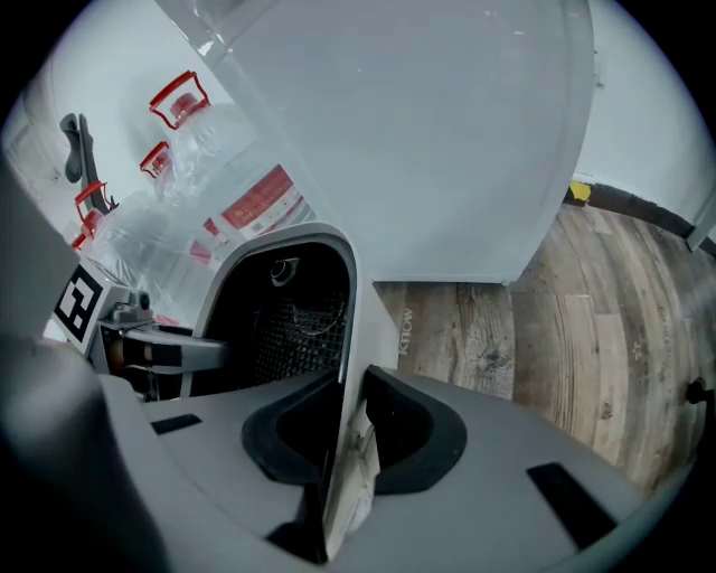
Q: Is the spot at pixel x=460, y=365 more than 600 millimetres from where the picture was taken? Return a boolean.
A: false
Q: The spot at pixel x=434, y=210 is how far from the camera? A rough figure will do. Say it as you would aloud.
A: one hundred fifty-nine millimetres
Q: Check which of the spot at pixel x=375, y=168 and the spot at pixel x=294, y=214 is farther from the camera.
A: the spot at pixel x=294, y=214
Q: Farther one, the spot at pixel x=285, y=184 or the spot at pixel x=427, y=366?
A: the spot at pixel x=285, y=184
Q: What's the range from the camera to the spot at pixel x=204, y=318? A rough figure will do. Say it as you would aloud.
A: one hundred forty-six millimetres
